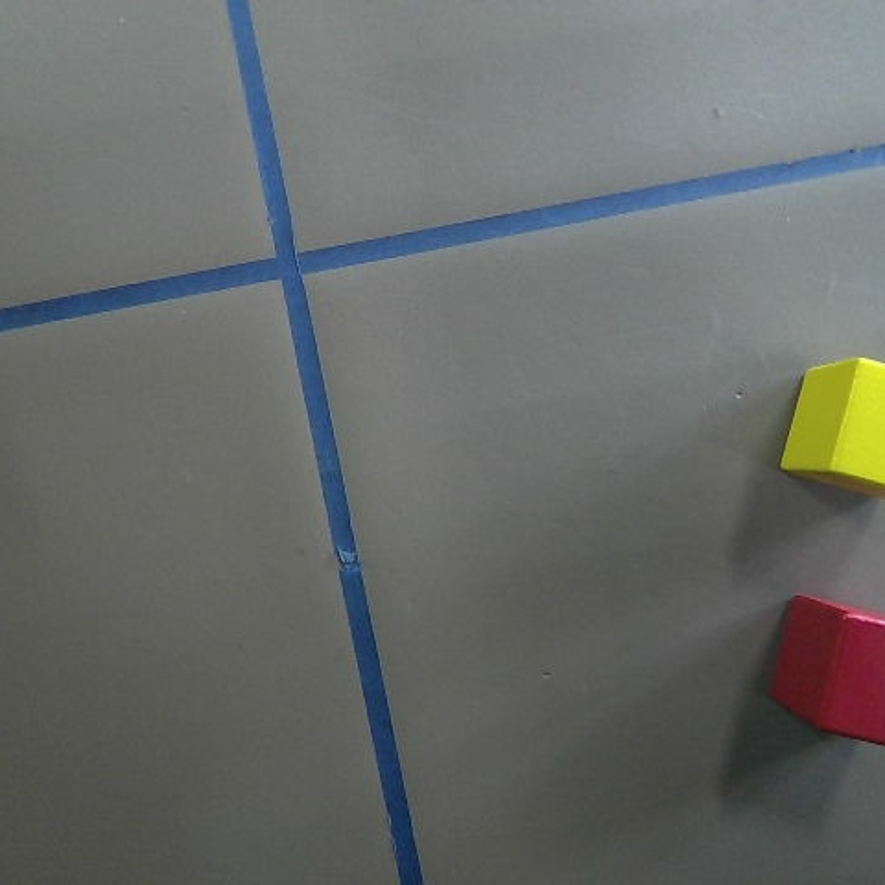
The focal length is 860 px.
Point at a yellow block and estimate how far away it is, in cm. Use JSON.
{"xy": [876, 424], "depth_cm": 34.2}
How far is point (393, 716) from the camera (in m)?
0.380
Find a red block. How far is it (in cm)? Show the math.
Location: (863, 673)
Edges: (847, 734), (876, 612)
Apparent size = sqrt((876 - 847)**2 + (734 - 612)**2) = 125 px
Real size ~ 5.0 cm
Distance from the camera = focal length * real size / apparent size = 860 * 5.0 / 125 = 34.4 cm
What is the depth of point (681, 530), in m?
0.388
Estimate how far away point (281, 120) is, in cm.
38.3
